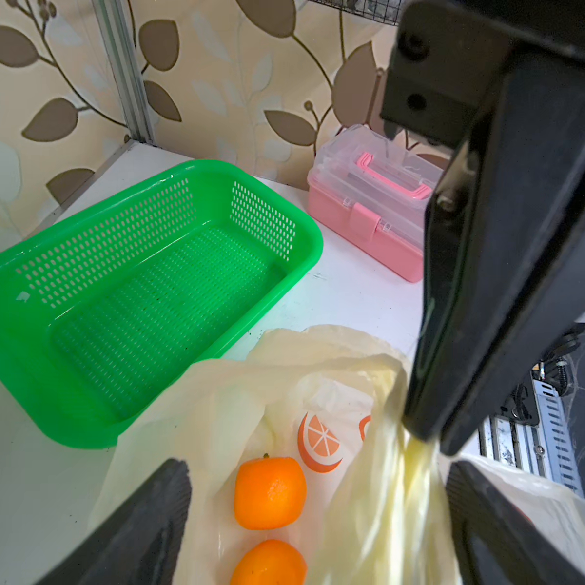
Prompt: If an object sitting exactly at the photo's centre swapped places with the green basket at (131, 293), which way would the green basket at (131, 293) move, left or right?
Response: Right

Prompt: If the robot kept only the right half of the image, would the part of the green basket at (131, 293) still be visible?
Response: No

